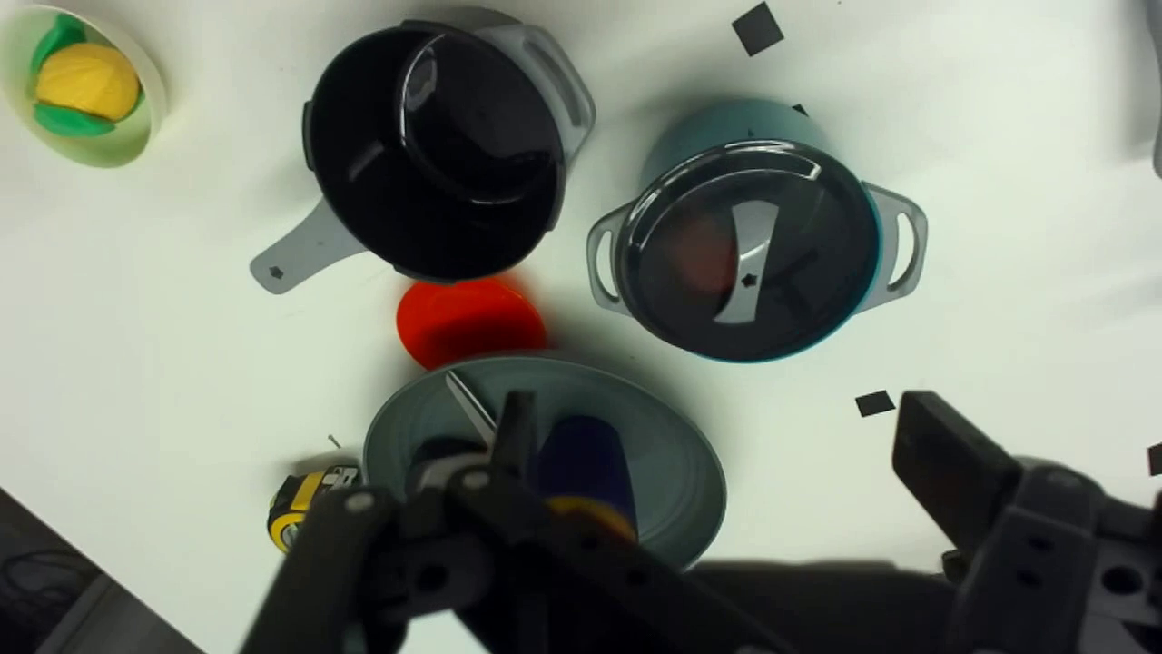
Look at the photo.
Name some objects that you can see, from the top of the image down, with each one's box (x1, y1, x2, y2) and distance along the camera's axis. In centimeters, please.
black pot: [251, 10, 594, 293]; 36.7 cm
teal pot with lid: [587, 100, 928, 362]; 28.5 cm
red bowl: [397, 278, 547, 370]; 42.6 cm
gray oval bowl: [364, 354, 726, 569]; 46.8 cm

